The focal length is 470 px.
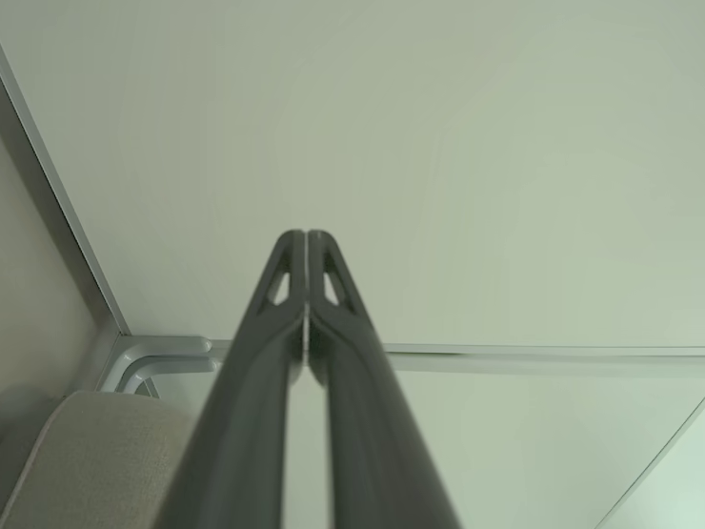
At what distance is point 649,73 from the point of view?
0.551 m

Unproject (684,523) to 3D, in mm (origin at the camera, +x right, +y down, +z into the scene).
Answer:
(949, 742, 1474)

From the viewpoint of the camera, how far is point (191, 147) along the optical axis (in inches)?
23.96

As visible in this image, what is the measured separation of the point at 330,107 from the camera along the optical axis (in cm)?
57.6

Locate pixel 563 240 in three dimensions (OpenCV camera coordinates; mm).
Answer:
(315, -38, 737)

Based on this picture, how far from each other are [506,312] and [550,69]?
436 millimetres

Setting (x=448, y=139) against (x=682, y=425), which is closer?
(x=448, y=139)

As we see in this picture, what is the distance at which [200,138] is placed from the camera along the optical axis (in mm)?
601

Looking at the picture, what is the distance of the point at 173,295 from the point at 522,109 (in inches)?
25.00

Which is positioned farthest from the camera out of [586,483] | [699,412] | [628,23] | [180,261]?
[586,483]

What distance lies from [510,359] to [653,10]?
0.633 meters

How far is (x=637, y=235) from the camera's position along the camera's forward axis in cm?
72.6

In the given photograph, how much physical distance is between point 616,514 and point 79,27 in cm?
171.4

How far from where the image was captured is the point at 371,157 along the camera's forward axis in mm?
629

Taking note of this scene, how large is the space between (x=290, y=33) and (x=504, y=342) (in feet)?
2.212

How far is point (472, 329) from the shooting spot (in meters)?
0.887

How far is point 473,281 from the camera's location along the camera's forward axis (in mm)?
802

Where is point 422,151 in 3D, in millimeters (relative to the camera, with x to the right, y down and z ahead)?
(93, -153, 623)

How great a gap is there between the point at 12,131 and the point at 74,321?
1.221 ft

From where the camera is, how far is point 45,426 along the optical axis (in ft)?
1.932

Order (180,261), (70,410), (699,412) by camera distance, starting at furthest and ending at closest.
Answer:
(699,412)
(180,261)
(70,410)

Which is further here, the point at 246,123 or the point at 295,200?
the point at 295,200

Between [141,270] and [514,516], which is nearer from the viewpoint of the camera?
[141,270]
